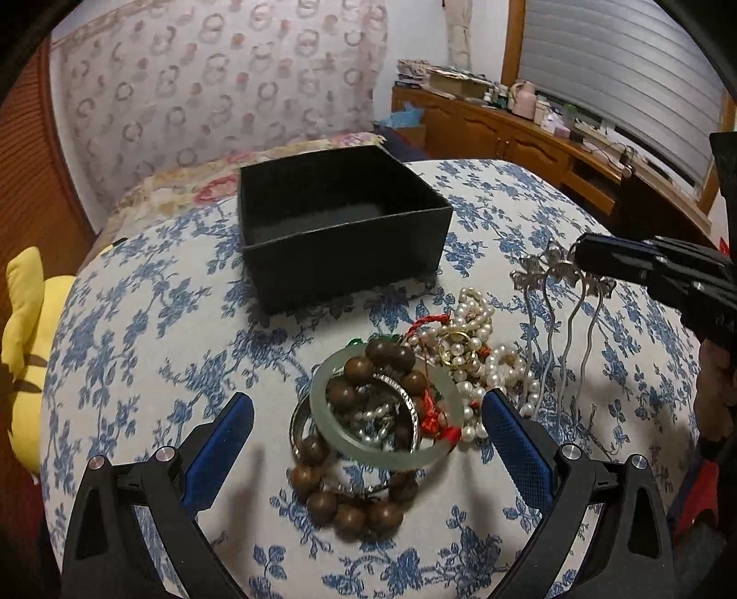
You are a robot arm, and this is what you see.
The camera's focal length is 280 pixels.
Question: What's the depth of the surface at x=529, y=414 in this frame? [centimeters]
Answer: 13.6 centimeters

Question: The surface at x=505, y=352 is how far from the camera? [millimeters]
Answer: 156 millimeters

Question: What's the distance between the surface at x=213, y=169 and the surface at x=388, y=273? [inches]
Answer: 50.2 inches

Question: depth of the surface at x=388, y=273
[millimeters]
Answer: 188 millimeters

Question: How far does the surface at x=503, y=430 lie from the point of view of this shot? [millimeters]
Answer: 89 millimeters

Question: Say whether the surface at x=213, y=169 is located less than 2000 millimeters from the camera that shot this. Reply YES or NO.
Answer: YES

